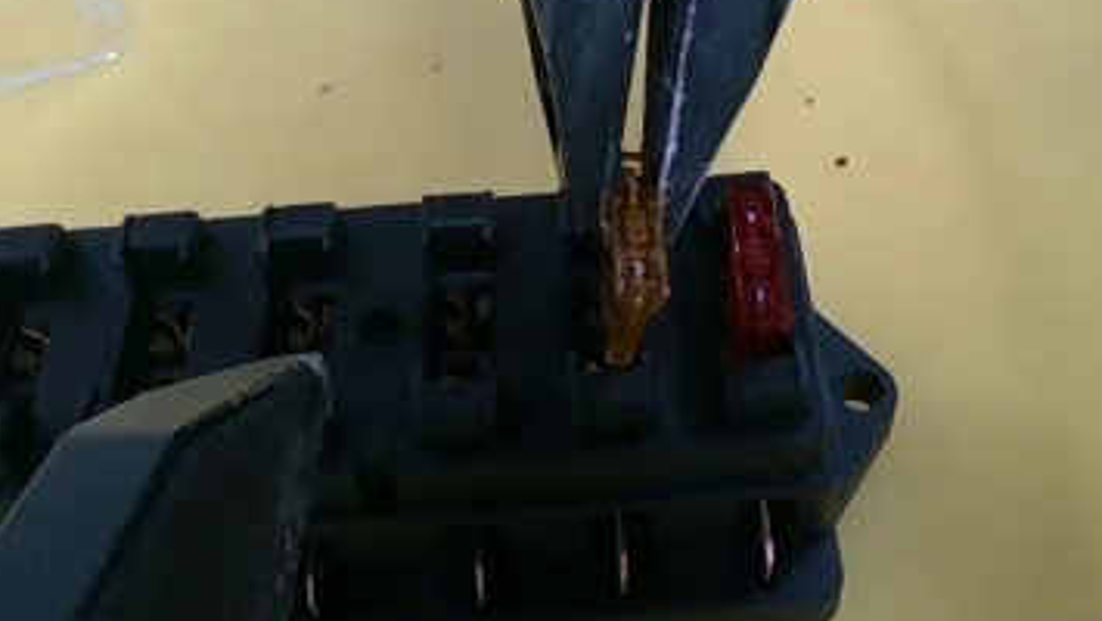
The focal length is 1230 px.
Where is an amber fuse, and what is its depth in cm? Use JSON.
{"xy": [628, 281], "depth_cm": 11.1}
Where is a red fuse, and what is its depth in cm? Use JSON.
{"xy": [752, 271], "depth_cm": 12.0}
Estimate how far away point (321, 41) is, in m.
0.188
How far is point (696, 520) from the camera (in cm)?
12.2
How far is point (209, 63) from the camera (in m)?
0.186
